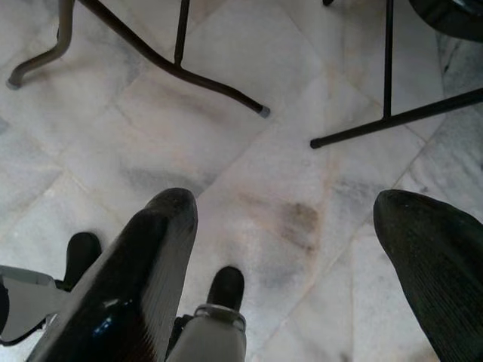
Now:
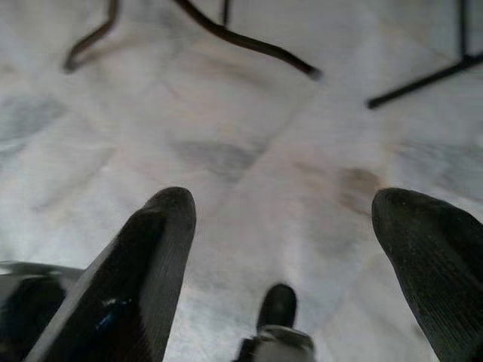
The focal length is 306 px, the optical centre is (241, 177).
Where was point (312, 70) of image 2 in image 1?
[262, 108]
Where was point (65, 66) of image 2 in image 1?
[10, 82]
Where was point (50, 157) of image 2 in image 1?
out of view
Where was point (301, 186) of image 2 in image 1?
[246, 219]
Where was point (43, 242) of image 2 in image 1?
out of view
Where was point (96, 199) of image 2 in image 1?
[38, 224]
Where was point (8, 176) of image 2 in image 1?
out of view
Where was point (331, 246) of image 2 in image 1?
[271, 277]
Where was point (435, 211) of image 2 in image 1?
on the gripper
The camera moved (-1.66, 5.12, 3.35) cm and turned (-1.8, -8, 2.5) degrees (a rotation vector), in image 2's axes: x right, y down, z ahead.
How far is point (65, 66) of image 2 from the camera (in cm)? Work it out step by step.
In image 1: (10, 82)
Lens distortion: small
With the camera's turn undone = (10, 82) rotated by (1.8, 8, -2.5) degrees = (66, 89)
Disparity in y = 89 − 66 = 23 px
Pixels from centre = 89 − 177 = -88 px
Depth = (focal length × move down − pixels from centre × move ahead) / disparity = (306 × 5.12 − (-88) × 3.35) / 23 = (1566.72 − (-294.8)) / 23 = 1861.52 / 23 = 80.9 cm
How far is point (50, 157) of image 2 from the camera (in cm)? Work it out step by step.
In image 1: out of view, so can't triangulate
Depth by eye ≈ 78.2 cm
